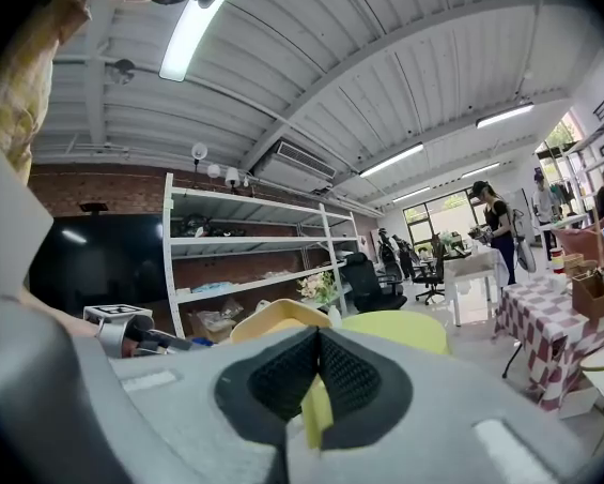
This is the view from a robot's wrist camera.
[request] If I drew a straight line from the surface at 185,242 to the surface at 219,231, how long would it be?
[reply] Approx. 0.32 m.
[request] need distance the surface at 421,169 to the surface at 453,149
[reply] Approx. 1.04 m.
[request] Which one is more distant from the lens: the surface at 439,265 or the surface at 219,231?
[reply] The surface at 439,265.
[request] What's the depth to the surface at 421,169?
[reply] Approx. 3.55 m.
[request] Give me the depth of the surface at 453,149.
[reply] Approx. 2.56 m.
